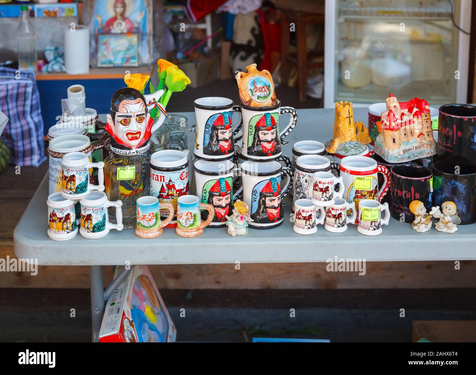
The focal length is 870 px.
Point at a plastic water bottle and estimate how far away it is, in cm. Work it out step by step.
Position in the image: (26, 42)
Edges: (23, 5), (28, 70)
Size in the image = sqrt((28 - 23)^2 + (70 - 5)^2) = 65 px
Real size ≈ 25.8 cm
Depth = focal length * real size / size in the image = 870 * 25.8 / 65 = 345.3 cm
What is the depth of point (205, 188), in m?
1.789
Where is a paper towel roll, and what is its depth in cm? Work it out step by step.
Position in the image: (76, 49)
Edges: (76, 74), (77, 25)
Size in the image = sqrt((77 - 76)^2 + (74 - 25)^2) = 49 px
Real size ≈ 19.1 cm
Depth = focal length * real size / size in the image = 870 * 19.1 / 49 = 339.1 cm
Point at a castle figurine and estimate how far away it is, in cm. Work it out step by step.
Position in the image: (405, 131)
Edges: (398, 162), (413, 98)
Size in the image = sqrt((413 - 398)^2 + (162 - 98)^2) = 66 px
Real size ≈ 14.0 cm
Depth = focal length * real size / size in the image = 870 * 14.0 / 66 = 184.5 cm
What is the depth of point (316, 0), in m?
4.358
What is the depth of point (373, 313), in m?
2.704
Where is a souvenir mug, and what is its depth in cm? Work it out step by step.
Position in the image: (169, 178)
Edges: (169, 149), (169, 227)
Size in the image = 227 - 149 = 78 px
Real size ≈ 15.9 cm
Depth = focal length * real size / size in the image = 870 * 15.9 / 78 = 177.3 cm
